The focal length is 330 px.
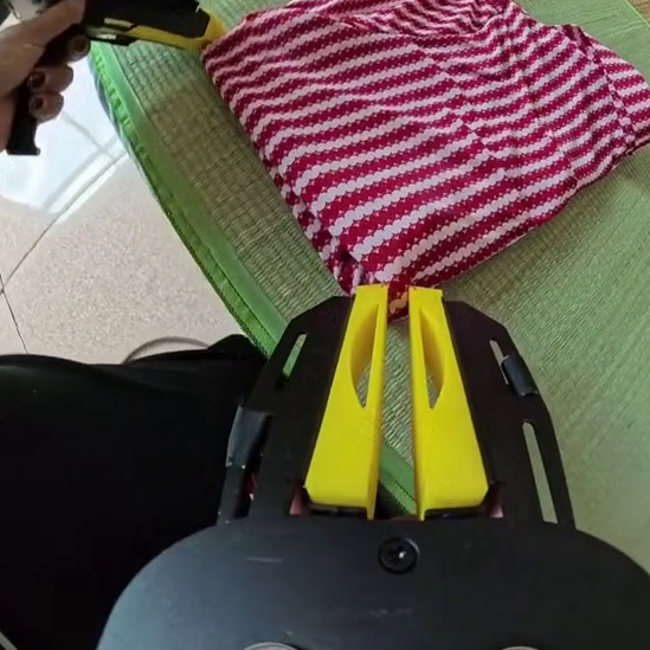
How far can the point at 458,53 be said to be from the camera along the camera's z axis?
0.538ft

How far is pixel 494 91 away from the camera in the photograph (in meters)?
0.165

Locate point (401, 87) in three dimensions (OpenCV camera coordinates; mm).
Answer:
(40, -143, 164)

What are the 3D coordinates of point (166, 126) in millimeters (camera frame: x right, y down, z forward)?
(-102, -116, 170)

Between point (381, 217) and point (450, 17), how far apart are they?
0.584 feet

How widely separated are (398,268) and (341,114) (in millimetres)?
93

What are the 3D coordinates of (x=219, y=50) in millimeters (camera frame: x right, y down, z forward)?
(-74, -164, 159)

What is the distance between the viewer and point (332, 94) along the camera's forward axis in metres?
0.161

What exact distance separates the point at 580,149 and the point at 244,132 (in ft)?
0.731

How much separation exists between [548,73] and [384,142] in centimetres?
15.6

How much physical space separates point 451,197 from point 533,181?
0.208 feet

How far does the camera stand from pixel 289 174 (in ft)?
0.531

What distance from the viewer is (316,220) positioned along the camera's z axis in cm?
16.4

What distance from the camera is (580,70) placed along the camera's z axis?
15.5 cm

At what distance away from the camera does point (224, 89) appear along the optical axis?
0.536 feet

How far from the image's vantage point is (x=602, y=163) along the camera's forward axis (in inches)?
6.45

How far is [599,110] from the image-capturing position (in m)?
0.159

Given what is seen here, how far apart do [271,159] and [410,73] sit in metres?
0.102
